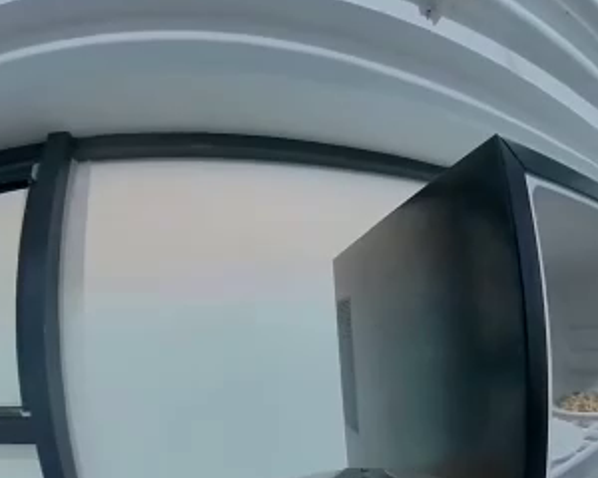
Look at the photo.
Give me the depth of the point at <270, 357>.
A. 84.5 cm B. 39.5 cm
A. 84.5 cm
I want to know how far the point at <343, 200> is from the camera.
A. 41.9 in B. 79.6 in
A. 41.9 in
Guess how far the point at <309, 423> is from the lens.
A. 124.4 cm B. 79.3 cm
B. 79.3 cm
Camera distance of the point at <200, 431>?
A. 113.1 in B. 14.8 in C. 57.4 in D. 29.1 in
D. 29.1 in
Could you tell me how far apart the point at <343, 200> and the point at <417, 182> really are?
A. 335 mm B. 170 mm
A. 335 mm
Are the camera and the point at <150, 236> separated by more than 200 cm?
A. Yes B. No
B. No
